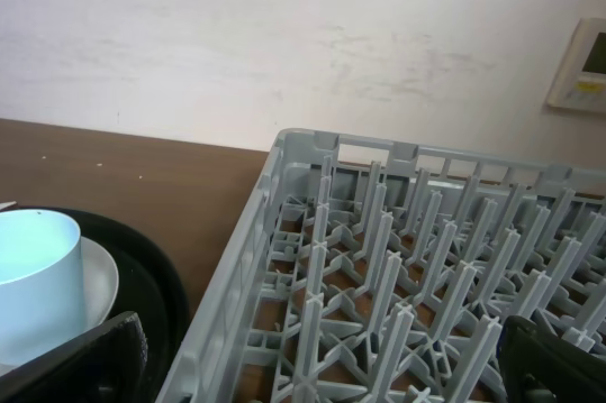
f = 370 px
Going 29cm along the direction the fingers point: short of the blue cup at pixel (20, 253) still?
no
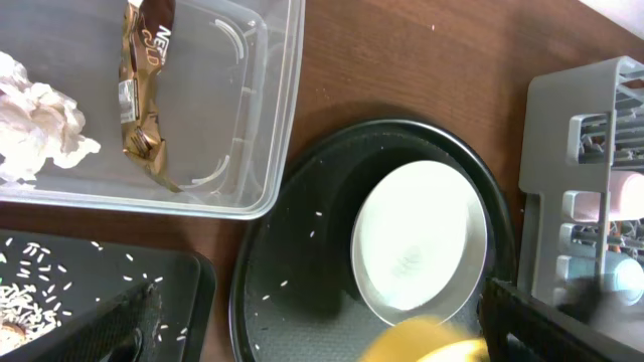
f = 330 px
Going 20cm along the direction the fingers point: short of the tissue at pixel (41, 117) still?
no
